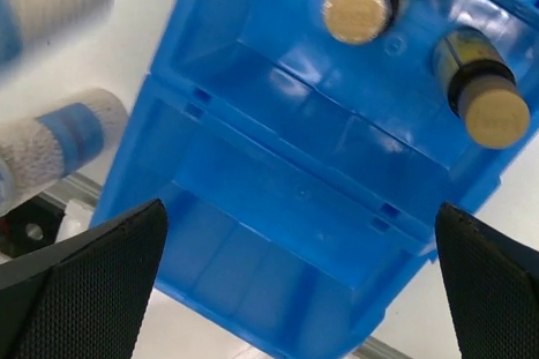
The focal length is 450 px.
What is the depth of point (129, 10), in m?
0.38
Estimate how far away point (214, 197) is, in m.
0.43
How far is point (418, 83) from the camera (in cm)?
35.2
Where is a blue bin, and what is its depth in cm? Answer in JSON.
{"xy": [301, 154], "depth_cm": 27.5}
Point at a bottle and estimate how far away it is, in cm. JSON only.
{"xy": [7, 162], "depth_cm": 29.2}
